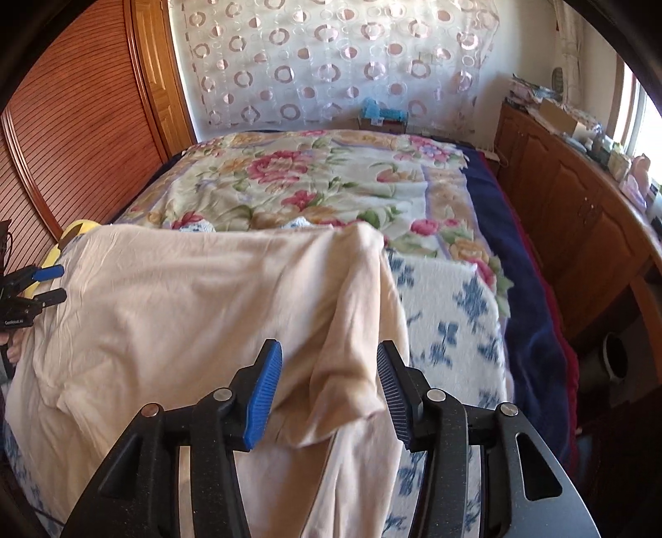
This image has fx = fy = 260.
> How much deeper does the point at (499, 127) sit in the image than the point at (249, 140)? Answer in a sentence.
Taking the point at (249, 140) as the reference, the point at (499, 127) is farther away by 0.9ft.
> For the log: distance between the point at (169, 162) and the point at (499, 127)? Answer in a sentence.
The real-world distance between the point at (169, 162) and the point at (499, 127) is approximately 6.8ft.
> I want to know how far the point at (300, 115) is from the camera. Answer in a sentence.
The picture puts the point at (300, 115) at a depth of 5.3ft.
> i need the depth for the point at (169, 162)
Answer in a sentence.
The point at (169, 162) sits 3.1ft from the camera.
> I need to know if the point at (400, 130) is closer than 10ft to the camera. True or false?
true
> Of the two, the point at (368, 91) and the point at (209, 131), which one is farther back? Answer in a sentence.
Between the point at (368, 91) and the point at (209, 131), the object deeper in the scene is the point at (209, 131).
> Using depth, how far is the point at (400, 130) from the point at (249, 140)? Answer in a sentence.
In the real scene, the point at (400, 130) and the point at (249, 140) are separated by 3.3ft, point to point.
